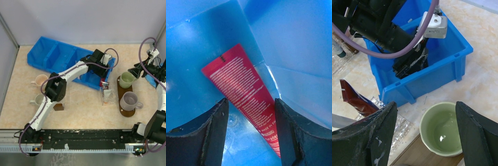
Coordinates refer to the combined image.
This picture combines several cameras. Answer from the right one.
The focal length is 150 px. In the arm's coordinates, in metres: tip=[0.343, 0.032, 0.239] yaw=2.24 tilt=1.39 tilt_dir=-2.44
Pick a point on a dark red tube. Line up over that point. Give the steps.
Dark red tube: at (357, 99)
Going straight down, the gripper lands at: (444, 139)
Error right in the image ≈ -0.134 m
Error up in the image ≈ 0.046 m
Image right, in the arm's axes = (cos(yaw), sin(yaw)) = (cos(2.24), sin(2.24)) = (-0.620, 0.784)
Image up, in the arm's axes = (-sin(yaw), cos(yaw)) = (-0.784, -0.620)
Move = error right × image right + error up × image up = -0.134 × (-0.620, 0.784) + 0.046 × (-0.784, -0.620) = (0.047, -0.134) m
Goal = tip + move = (0.343, 0.032) + (0.047, -0.134) = (0.390, -0.102) m
Distance to move = √(0.047² + (-0.134)²) = 0.142 m
Lined up to begin with (within 0.02 m)? 0.142 ≥ 0.02, so no
